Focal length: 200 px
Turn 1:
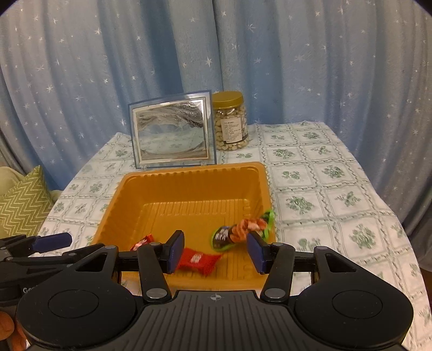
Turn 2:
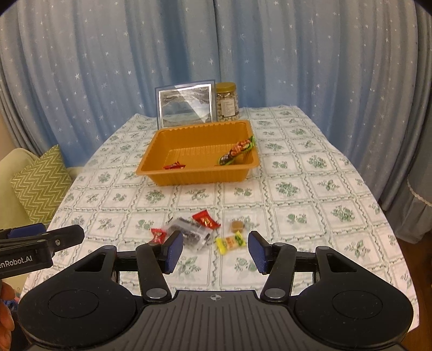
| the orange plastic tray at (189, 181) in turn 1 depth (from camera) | 36.5 cm |
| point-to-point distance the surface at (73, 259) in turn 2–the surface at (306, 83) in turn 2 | 109.2 cm |
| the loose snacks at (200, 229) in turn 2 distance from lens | 34.5 cm |
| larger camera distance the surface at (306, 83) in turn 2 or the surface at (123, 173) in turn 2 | the surface at (306, 83) in turn 2 |
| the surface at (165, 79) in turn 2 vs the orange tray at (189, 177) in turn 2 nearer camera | the orange tray at (189, 177) in turn 2 |
